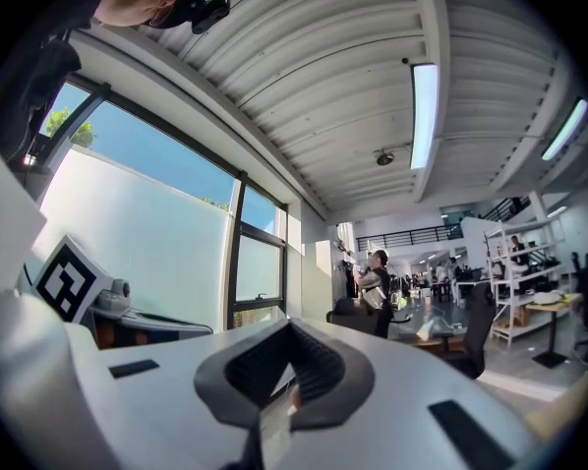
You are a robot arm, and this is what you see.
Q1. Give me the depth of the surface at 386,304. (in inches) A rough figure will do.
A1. About 59 in from the camera.

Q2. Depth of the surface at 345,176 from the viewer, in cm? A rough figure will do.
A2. It's roughly 211 cm from the lens.

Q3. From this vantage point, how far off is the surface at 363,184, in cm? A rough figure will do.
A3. Close to 225 cm.

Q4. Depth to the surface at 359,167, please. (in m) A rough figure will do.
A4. Close to 1.91 m.

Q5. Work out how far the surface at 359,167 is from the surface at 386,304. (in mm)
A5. About 1828 mm, straight-line.

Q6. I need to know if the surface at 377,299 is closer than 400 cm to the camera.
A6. yes

